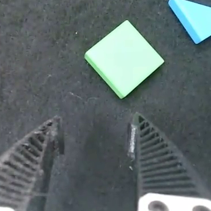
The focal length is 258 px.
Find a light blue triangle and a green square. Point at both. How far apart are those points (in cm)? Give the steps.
Light blue triangle: pixel (202, 14), depth ~ 16.9 cm
Green square: pixel (123, 58), depth ~ 15.7 cm
Difference across the image ~ 6.1 cm
Depth difference = 16.9 - 15.7 = 1.2 cm
Total distance = sqrt(difference across the image**2 + depth difference**2) = sqrt(6.1**2 + 1.2**2) = 6.2 cm
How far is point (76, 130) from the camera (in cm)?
15.5
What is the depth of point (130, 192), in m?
0.15
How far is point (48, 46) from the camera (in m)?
0.16
